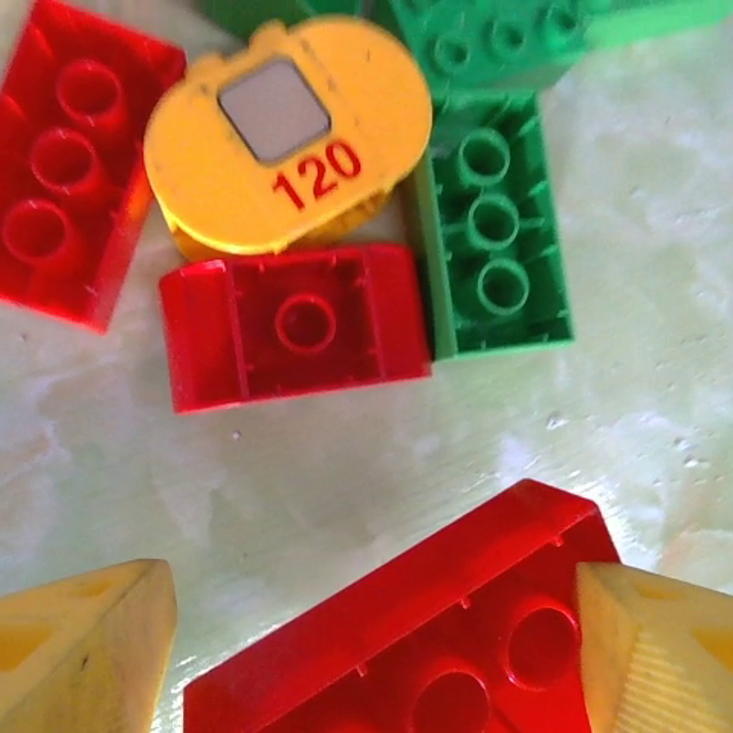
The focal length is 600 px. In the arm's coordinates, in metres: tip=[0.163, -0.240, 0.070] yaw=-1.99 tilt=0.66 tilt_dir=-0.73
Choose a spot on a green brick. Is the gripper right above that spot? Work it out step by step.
Green brick: at (477, 194)
Where the gripper would land: (317, 509)
Offset right in the picture ≈ 0.035 m
Offset up in the picture ≈ 0.078 m
Picture right, in the arm's axes = (cos(yaw), sin(yaw)) = (cos(-1.99), sin(-1.99)) = (-0.407, -0.913)
Picture up, in the arm's axes = (-sin(yaw), cos(yaw)) = (0.913, -0.407)
Move = offset right * picture right + offset up * picture up = 0.035 * (-0.407, -0.913) + 0.078 * (0.913, -0.407) = (0.057, -0.064) m
Goal = tip + move = (0.163, -0.240) + (0.057, -0.064) = (0.220, -0.304) m
Distance to move = sqrt(0.057^2 + (-0.064)^2) = 0.086 m
Lined up (within 0.02 m)? 0.086 >= 0.02, so no
